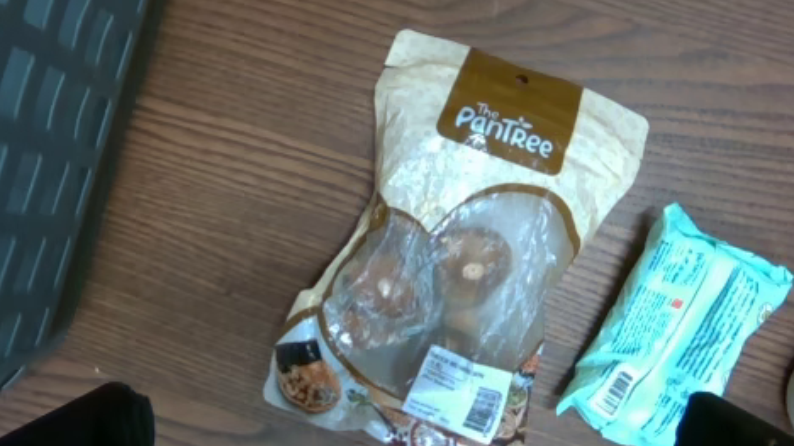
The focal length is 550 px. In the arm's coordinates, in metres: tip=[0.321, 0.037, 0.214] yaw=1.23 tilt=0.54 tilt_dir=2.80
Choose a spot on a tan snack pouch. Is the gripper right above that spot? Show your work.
Tan snack pouch: pixel (404, 358)
Spot straight below the gripper: (407, 317)
Offset right in the image ≈ -0.001 m
Offset up in the image ≈ -0.021 m
Image right, in the arm's axes = (cos(yaw), sin(yaw)) = (cos(1.23), sin(1.23)) = (0.334, 0.942)
Image up, in the arm's axes = (-sin(yaw), cos(yaw)) = (-0.942, 0.334)
Move = offset right * image right + offset up * image up = -0.001 * (0.334, 0.942) + (-0.021) * (-0.942, 0.334) = (0.019, -0.008) m
Target = tip + move = (0.321, 0.037) + (0.019, -0.008) = (0.340, 0.029) m
Distance to move = sqrt(0.019^2 + (-0.008)^2) = 0.021 m
Lined up (within 0.02 m)? 0.021 >= 0.02, so no
